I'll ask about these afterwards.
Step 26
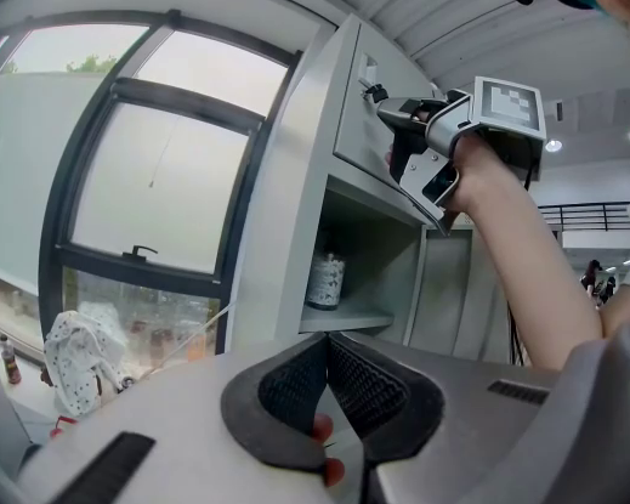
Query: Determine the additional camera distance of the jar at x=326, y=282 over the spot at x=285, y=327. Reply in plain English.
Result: My estimate is 0.155 m.
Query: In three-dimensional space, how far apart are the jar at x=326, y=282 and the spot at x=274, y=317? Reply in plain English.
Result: Around 0.168 m.
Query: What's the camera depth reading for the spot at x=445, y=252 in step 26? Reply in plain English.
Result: Depth: 0.311 m.
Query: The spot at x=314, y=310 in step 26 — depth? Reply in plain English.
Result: It's about 0.353 m away.
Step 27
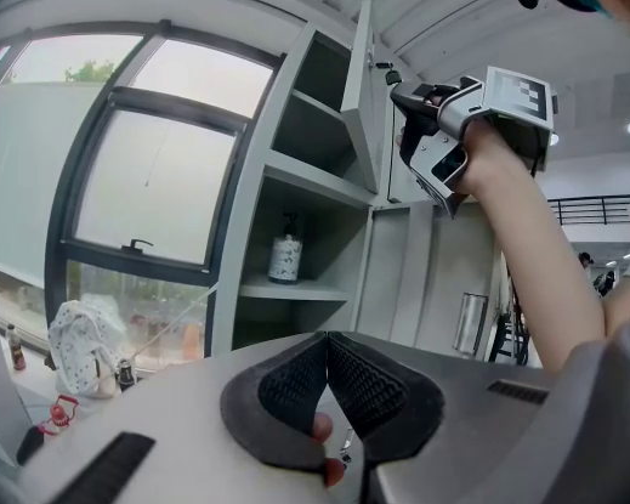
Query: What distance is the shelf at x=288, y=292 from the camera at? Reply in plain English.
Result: 0.374 m from the camera.
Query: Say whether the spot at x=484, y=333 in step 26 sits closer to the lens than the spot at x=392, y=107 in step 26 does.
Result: nope
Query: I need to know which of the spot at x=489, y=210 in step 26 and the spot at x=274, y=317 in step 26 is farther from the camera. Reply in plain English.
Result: The farther one is the spot at x=274, y=317 in step 26.
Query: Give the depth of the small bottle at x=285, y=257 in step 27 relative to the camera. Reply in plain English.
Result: It's roughly 0.420 m from the lens.
